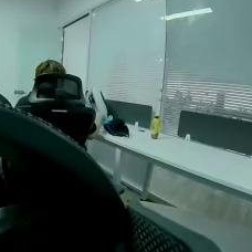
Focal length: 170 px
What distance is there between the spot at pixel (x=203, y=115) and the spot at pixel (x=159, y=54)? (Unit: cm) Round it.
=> Around 72cm
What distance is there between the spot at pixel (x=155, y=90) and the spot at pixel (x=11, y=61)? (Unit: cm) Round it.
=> Around 253cm
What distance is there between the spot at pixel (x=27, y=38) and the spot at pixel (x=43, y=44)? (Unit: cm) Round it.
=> Around 34cm
